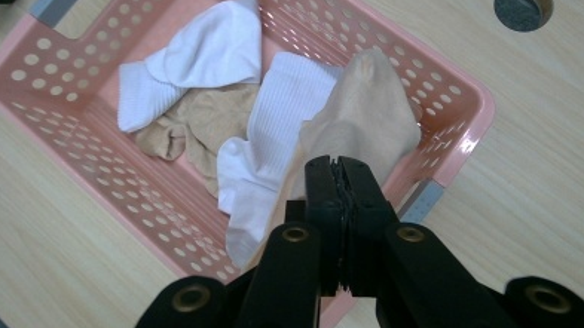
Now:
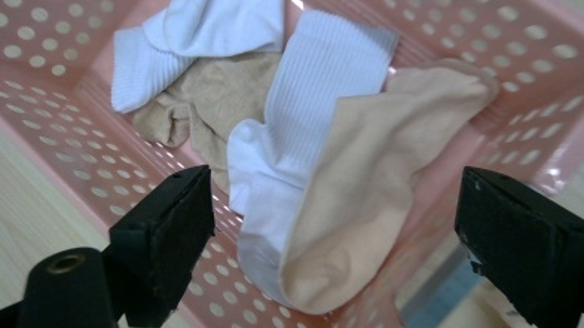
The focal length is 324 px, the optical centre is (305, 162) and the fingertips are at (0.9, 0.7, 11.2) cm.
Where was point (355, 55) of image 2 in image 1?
[318, 87]
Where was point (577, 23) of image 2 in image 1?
[457, 72]
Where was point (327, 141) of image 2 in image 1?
[295, 154]
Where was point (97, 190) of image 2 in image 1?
[115, 193]
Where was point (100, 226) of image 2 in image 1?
[122, 220]
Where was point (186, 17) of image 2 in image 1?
[183, 56]
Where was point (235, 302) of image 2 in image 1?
[226, 279]
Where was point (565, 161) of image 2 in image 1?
[451, 164]
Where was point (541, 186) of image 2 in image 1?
[437, 181]
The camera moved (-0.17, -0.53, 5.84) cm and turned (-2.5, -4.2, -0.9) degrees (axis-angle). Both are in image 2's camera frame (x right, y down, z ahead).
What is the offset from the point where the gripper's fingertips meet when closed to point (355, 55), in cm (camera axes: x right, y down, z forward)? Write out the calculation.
Same point in image 1: (318, 87)
Lens distortion: small
With the camera's turn undone = (318, 87) rotated by (2.5, 4.2, 0.9) degrees = (343, 72)
Disparity in y = 72 - 55 = 17 px
Pixels from centre = 72 - 162 = -90 px
Depth = (focal length * move down - pixels from centre * move ahead) / disparity = (324 * (-0.53) - (-90) * 5.84) / 17 = (-171.72 - (-525.6)) / 17 = 353.88 / 17 = 20.8 cm
Right of the camera = (x - centre x) * depth / focal length = (355 - 305) * 20.8 / 324 = 3.2 cm
Down from the camera = (y - centre y) * depth / focal length = (55 - 162) * 20.8 / 324 = -6.9 cm
From the fingertips = (right, down, depth) - fingertips = (3.2, -6.9, 20.8) - (0.9, 0.7, 11.2) = (2.3, -7.6, 9.6) cm
Would the fingertips close on that exact spot? no
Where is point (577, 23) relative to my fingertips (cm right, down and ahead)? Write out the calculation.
Same point in image 1: (457, 72)
Lens distortion: small
With the camera's turn undone = (457, 72) rotated by (2.5, 4.2, 0.9) degrees = (491, 55)
Disparity in x = 491 - 577 = -86 px
Pixels from centre = 491 - 305 = 186 px
Depth = (focal length * move right - pixels from centre * move ahead) / disparity = (324 * (-0.17) - 186 * 5.84) / (-86) = (-55.08 - 1086.24) / (-86) = -1141.32 / (-86) = 13.3 cm
Right of the camera ~ 11.2 cm
Down from the camera ~ -5.9 cm
From the fingertips = (right, down, depth) - fingertips = (11.2, -5.9, 13.3) - (0.9, 0.7, 11.2) = (10.3, -6.6, 2.1) cm
Would the fingertips close on that exact spot? no
